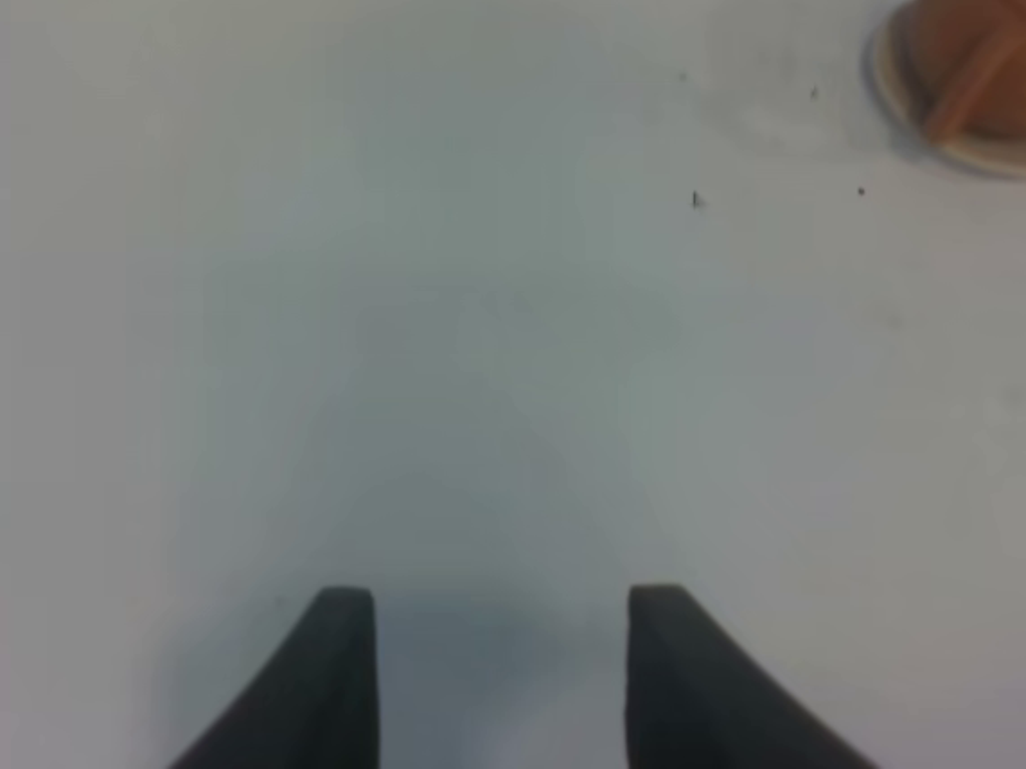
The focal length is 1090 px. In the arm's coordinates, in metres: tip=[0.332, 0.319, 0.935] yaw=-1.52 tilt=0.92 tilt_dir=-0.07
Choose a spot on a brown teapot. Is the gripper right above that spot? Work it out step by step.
Brown teapot: pixel (983, 29)
Going straight down, the gripper lands: below the picture
Error right in the picture ≈ 0.218 m
Error up in the picture ≈ 0.275 m
Picture right, in the arm's axes = (cos(yaw), sin(yaw)) = (cos(-1.52), sin(-1.52)) = (0.051, -0.999)
Picture up, in the arm's axes = (-sin(yaw), cos(yaw)) = (0.999, 0.051)
Move = error right × picture right + error up × picture up = 0.218 × (0.051, -0.999) + 0.275 × (0.999, 0.051) = (0.286, -0.204) m
Target = tip + move = (0.332, 0.319) + (0.286, -0.204) = (0.618, 0.115) m
Length of the move = √(0.286² + (-0.204)²) = 0.351 m
Lined up (within 0.02 m)? 0.351 ≥ 0.02, so no
